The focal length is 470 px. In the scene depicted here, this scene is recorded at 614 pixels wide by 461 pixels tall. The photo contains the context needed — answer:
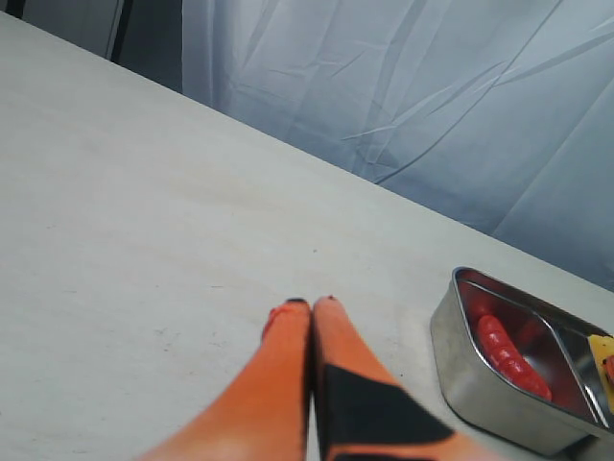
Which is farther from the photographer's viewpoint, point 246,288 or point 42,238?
point 246,288

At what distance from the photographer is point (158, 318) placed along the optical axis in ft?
1.093

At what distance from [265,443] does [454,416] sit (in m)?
0.373

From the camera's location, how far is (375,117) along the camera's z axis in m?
0.734

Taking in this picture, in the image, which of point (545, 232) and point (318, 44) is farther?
point (545, 232)

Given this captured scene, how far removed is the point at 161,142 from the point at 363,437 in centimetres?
51.2

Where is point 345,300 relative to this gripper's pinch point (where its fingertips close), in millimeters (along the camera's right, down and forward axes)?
(36, 54, 323)

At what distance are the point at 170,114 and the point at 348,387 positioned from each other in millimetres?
571

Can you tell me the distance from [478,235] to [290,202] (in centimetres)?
32.8

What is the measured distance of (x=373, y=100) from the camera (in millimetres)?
721

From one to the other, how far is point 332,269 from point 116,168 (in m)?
0.232

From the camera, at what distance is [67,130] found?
47.6 centimetres

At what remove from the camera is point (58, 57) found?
0.595m

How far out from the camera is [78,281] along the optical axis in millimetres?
330

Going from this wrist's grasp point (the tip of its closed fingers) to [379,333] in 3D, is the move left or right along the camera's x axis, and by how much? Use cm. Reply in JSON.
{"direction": "right", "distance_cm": 6.4}

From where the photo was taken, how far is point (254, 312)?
378 millimetres

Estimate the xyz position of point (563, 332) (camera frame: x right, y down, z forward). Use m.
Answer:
(0.261, 0.126, 0.484)

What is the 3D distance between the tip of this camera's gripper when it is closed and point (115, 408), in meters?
0.203

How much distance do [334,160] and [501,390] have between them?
1.570 ft

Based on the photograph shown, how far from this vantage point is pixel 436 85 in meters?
0.706

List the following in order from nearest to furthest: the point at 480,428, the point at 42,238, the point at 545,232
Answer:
the point at 42,238
the point at 480,428
the point at 545,232

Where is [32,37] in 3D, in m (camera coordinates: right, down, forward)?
(-0.349, -0.217, 0.608)

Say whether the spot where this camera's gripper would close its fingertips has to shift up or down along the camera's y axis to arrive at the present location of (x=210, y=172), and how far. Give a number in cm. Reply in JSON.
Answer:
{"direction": "up", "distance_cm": 7.2}

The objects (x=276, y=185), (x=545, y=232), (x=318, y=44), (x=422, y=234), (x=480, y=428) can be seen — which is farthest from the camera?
(x=545, y=232)

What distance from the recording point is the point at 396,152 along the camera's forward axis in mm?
757

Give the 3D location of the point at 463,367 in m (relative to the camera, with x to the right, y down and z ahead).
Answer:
(0.125, 0.125, 0.375)

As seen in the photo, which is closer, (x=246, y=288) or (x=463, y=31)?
(x=246, y=288)
